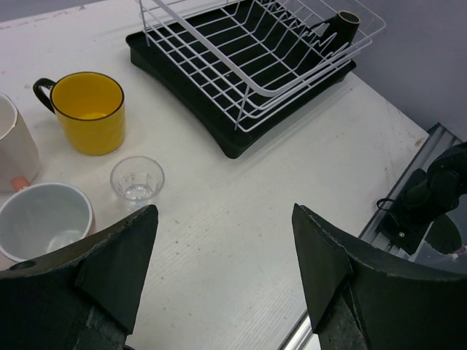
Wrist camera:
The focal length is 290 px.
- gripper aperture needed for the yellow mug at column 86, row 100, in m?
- 0.092 metres
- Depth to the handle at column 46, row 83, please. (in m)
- 0.370 metres
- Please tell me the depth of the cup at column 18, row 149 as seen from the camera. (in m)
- 0.313 metres
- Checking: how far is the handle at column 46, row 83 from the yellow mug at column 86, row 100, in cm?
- 5.5 centimetres
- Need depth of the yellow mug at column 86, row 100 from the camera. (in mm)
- 416 millimetres
